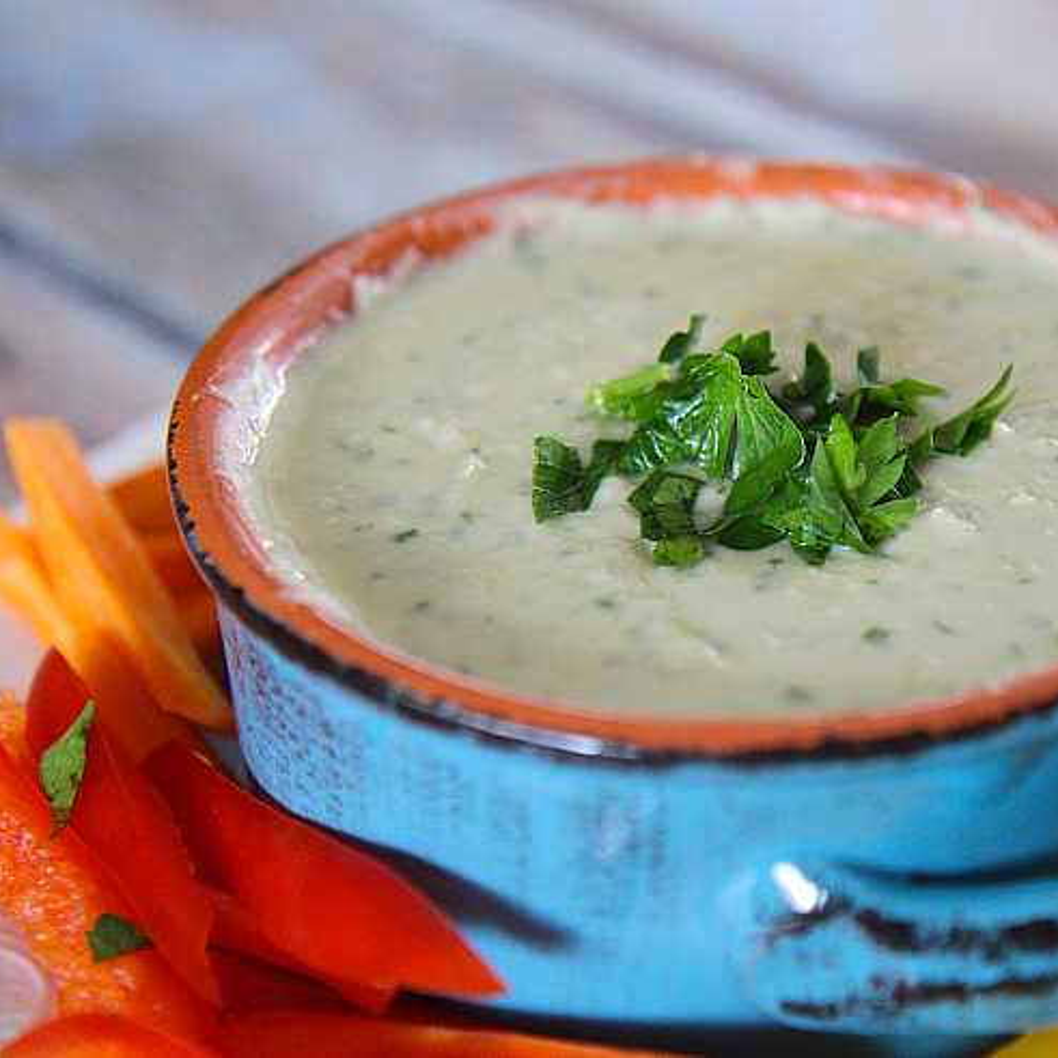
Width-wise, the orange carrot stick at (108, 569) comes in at 11 mm.
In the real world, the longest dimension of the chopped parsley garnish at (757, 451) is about 49 mm.
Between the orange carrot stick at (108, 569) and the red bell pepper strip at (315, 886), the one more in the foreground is the red bell pepper strip.
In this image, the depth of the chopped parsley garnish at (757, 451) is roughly 252 mm.
